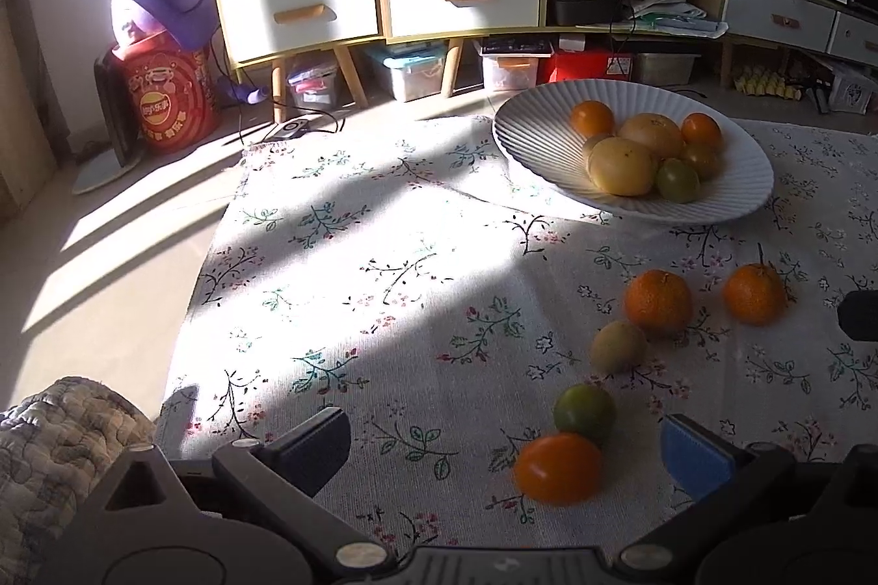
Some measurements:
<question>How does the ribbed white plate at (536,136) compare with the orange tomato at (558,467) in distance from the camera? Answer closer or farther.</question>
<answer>farther</answer>
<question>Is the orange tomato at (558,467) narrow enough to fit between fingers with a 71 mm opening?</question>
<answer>yes</answer>
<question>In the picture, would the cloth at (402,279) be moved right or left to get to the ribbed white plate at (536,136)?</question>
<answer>right</answer>
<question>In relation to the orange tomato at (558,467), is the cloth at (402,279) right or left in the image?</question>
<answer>left</answer>
